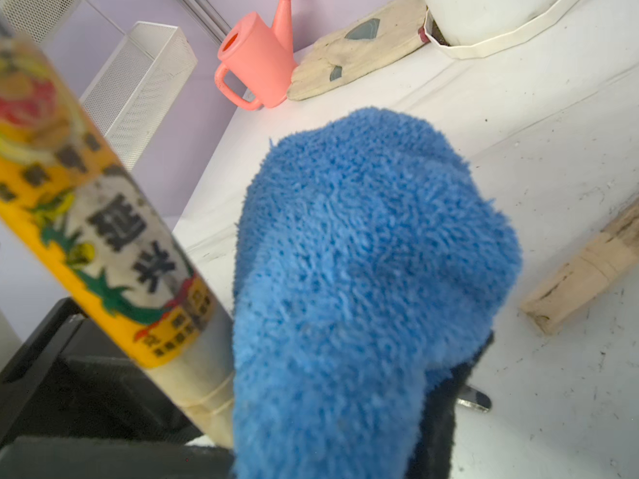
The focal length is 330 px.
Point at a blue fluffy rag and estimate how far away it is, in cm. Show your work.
Location: (381, 257)
Edge pixels: (235, 312), (496, 312)
Size in the image = 496 - 235 = 261 px
True size: about 5.2 cm
Distance = focal length * true size / size in the image = 330 * 5.2 / 261 = 6.6 cm
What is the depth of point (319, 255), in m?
0.061
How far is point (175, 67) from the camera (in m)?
0.531
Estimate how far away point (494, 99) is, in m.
0.310
